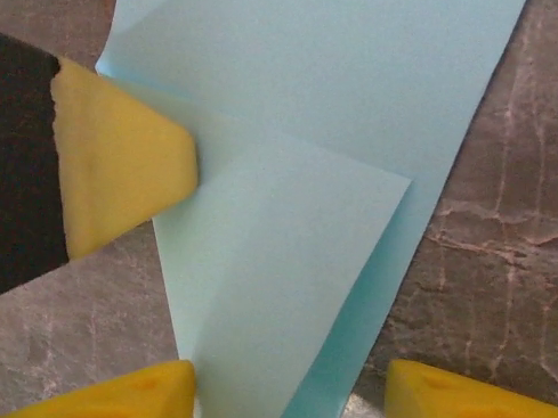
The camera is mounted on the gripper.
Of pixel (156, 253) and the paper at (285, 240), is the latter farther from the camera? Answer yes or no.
no
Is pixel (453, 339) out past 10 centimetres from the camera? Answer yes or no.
no
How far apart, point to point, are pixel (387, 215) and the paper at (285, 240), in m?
roughly 0.025 metres
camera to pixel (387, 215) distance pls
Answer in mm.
roughly 90 millimetres
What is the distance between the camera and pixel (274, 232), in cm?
roughly 10.4 centimetres
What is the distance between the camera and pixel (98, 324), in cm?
roughly 13.8 centimetres
